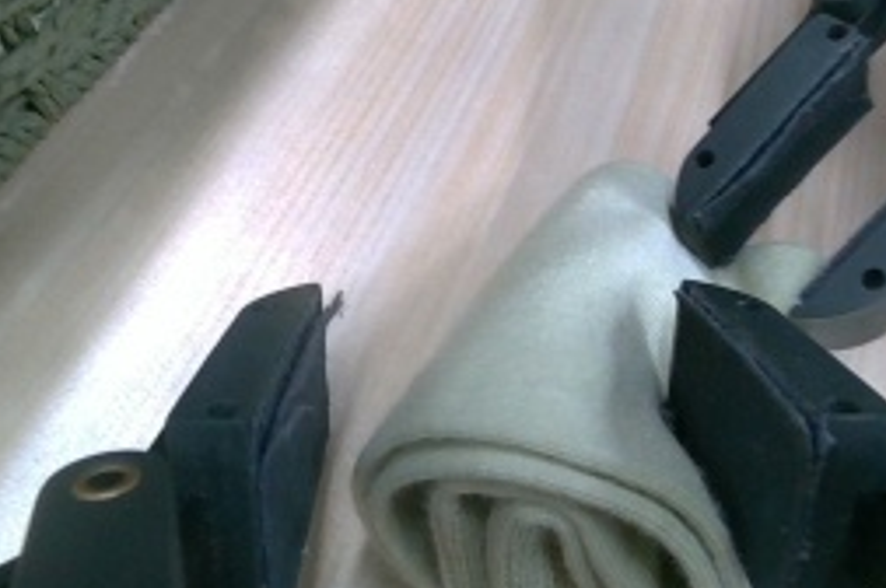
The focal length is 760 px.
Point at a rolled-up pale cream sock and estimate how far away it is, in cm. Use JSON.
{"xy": [534, 498], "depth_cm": 7.9}
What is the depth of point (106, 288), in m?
0.119
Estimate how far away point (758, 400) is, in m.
0.074
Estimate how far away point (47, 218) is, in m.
0.122
